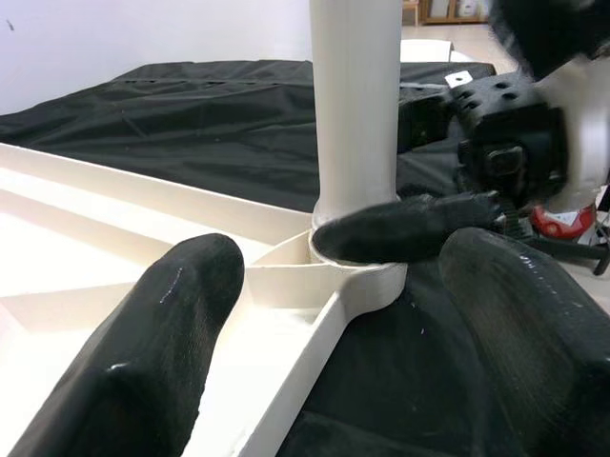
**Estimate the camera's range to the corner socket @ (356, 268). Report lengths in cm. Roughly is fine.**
The camera is 18 centimetres from the corner socket @ (356, 268).

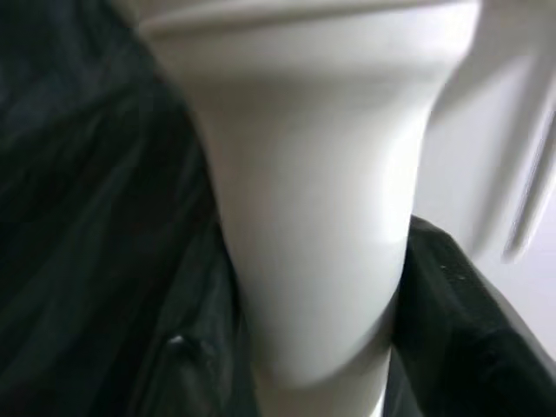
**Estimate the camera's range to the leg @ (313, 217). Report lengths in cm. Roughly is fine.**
The camera is 6 centimetres from the leg @ (313, 217).

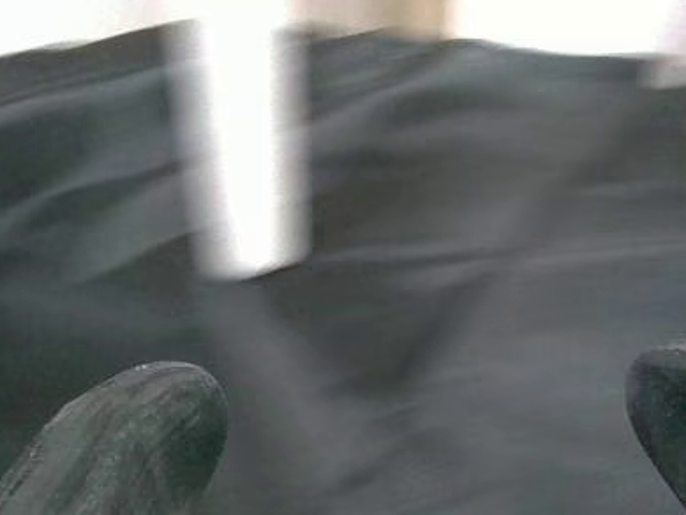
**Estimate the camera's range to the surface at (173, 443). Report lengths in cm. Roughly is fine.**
The camera is 8 centimetres from the surface at (173, 443).

